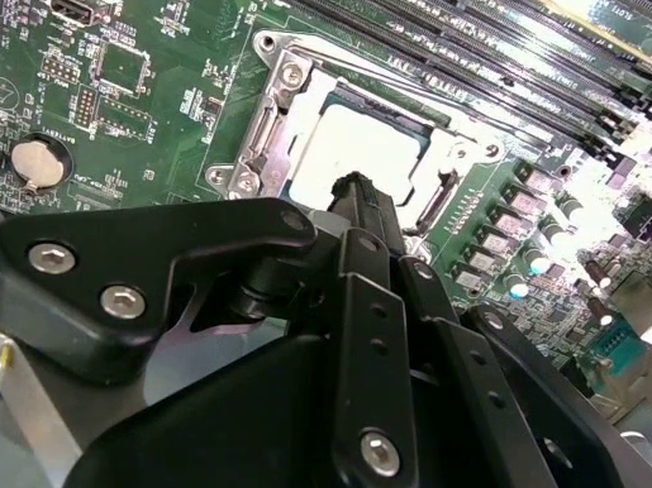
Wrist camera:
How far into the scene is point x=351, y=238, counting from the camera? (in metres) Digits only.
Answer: 0.121
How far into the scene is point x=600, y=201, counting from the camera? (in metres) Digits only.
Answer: 0.209
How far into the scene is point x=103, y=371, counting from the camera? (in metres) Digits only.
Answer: 0.071
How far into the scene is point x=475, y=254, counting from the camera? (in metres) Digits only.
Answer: 0.215
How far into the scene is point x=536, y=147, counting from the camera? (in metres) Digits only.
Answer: 0.197
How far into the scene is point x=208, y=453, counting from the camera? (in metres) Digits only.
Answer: 0.063
